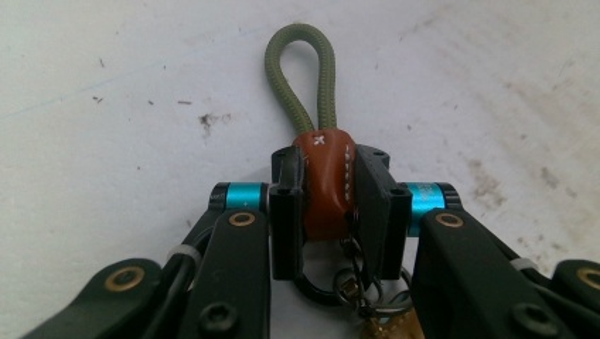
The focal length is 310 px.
(1) What is the Euclidean distance between the surface at <459, 50> and the surface at <398, 24> in mm?
Solution: 35 mm
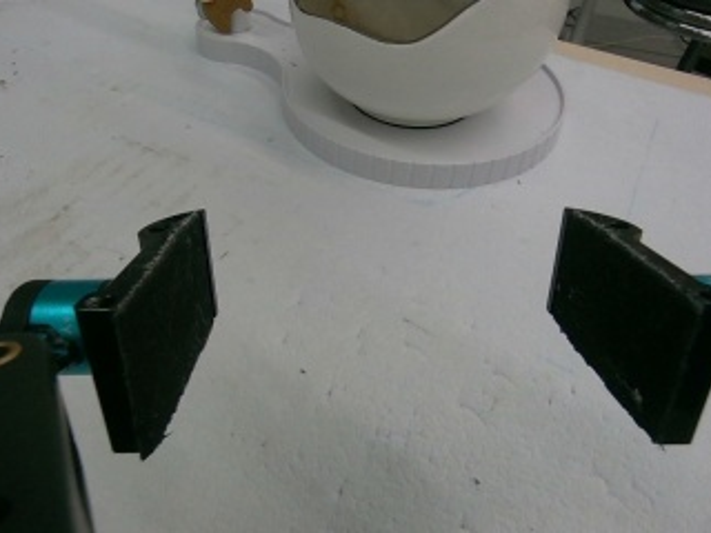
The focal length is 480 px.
(2) What is the Euclidean distance between the surface at <21, 496> and the surface at <134, 38> in mm?
Solution: 380 mm
